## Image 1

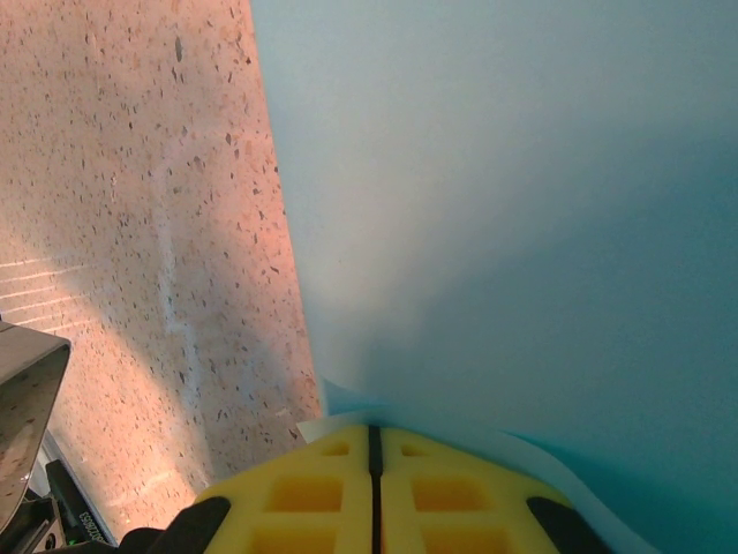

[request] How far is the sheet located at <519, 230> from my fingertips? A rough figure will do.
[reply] ~55 mm.
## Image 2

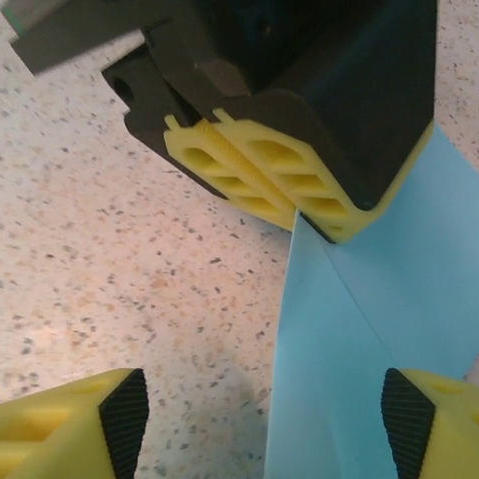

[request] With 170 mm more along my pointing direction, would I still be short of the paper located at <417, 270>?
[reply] No.
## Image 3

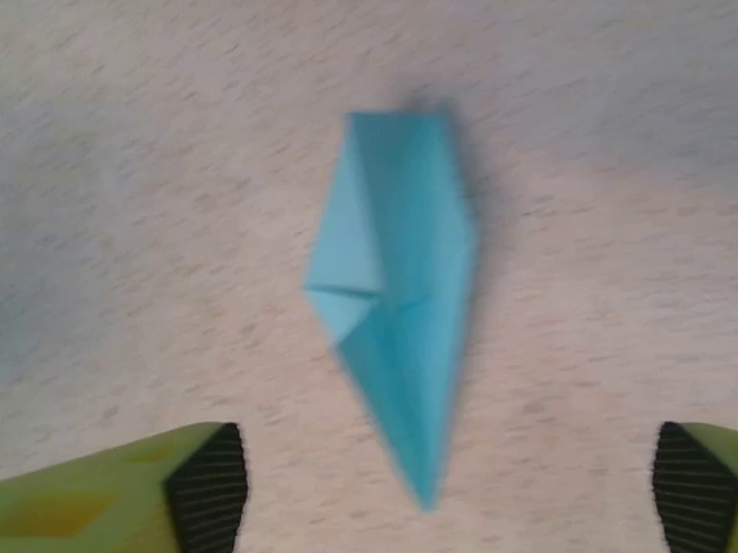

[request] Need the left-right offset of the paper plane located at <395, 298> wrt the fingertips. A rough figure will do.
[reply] Left 24 mm.
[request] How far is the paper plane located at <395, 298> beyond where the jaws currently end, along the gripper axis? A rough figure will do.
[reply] ~183 mm.
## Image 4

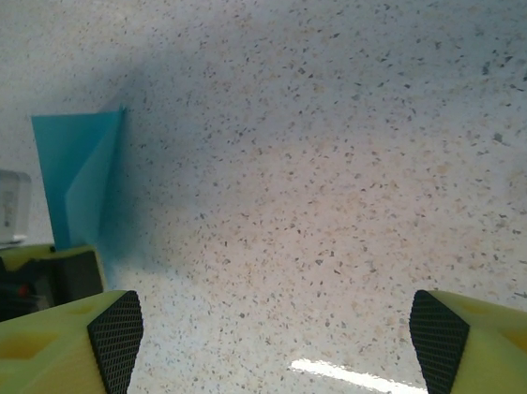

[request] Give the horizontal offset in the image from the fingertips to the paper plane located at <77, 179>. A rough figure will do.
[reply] Left 155 mm.
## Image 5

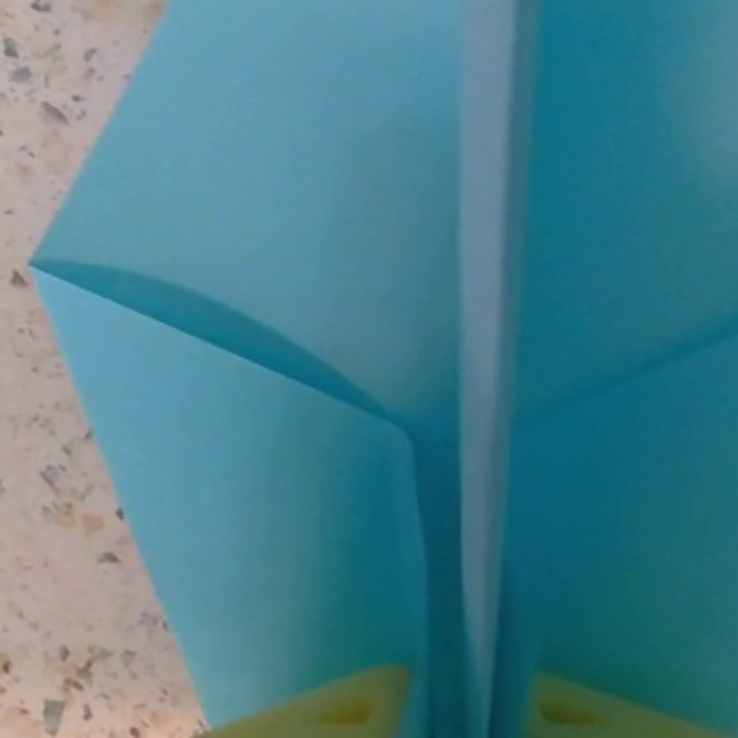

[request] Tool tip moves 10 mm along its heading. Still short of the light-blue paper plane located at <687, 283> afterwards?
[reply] Yes.
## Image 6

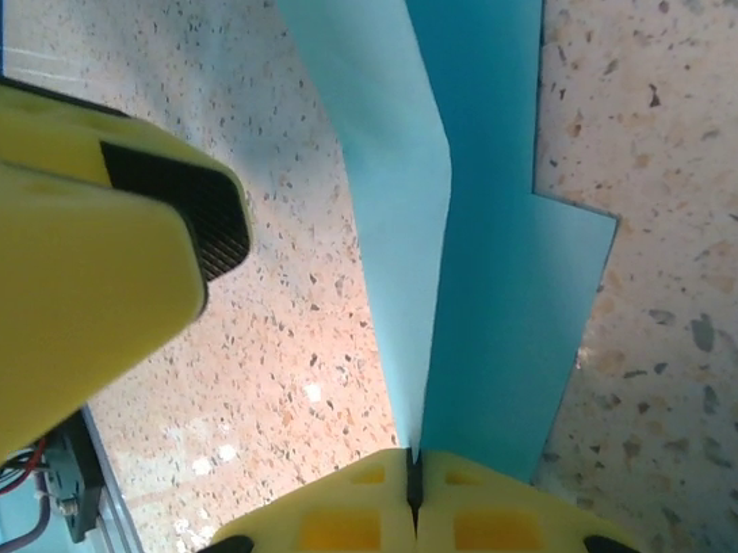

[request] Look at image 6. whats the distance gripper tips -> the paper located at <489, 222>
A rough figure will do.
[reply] ~47 mm.
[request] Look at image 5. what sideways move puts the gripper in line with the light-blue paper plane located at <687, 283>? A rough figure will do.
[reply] Right 26 mm.
